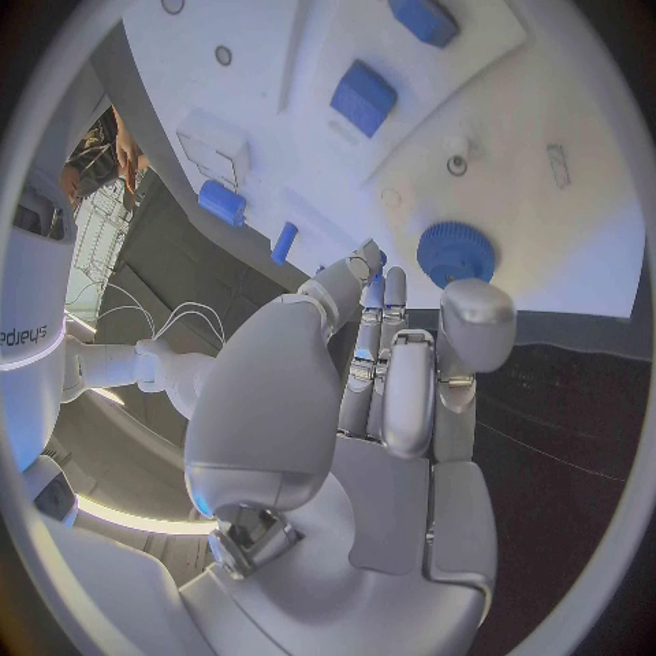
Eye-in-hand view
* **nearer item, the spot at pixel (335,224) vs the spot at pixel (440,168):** the spot at pixel (440,168)
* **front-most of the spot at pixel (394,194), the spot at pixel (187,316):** the spot at pixel (394,194)
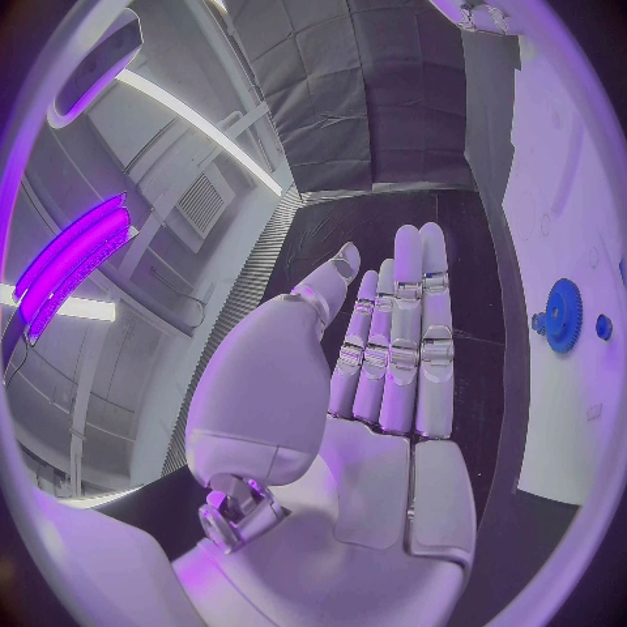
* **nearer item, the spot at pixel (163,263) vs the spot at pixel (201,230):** the spot at pixel (163,263)
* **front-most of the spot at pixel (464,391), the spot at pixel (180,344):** the spot at pixel (464,391)
